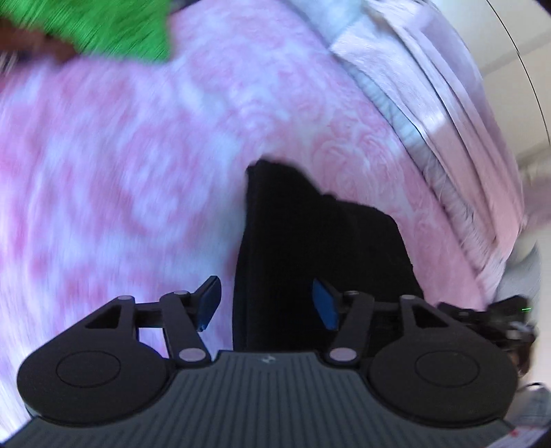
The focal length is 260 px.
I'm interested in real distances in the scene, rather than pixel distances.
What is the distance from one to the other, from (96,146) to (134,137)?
1.13 inches

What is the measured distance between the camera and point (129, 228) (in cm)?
13.8

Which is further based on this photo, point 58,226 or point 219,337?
point 219,337

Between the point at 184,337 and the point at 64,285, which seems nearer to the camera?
the point at 184,337

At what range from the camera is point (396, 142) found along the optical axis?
48.1 cm

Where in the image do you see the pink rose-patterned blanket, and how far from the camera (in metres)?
(137,155), 0.153 metres

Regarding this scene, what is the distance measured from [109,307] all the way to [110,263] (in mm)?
55

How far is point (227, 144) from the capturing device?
208mm

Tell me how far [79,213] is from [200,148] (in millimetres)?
104

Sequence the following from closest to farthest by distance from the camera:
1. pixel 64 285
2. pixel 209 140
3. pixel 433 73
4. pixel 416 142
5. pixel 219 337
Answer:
pixel 64 285
pixel 219 337
pixel 209 140
pixel 433 73
pixel 416 142

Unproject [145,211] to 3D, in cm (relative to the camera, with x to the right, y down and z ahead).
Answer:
(-7.7, -0.8, 14.8)

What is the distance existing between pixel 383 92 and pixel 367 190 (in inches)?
9.68

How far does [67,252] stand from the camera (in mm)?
109

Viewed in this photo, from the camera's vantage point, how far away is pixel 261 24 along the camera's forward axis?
316mm

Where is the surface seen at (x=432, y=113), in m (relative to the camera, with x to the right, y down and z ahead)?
(0.328, -0.220, 0.406)

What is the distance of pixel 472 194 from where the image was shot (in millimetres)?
479

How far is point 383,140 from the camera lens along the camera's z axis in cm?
44.0

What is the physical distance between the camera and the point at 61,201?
0.368ft

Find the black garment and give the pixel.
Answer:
[310, 248]
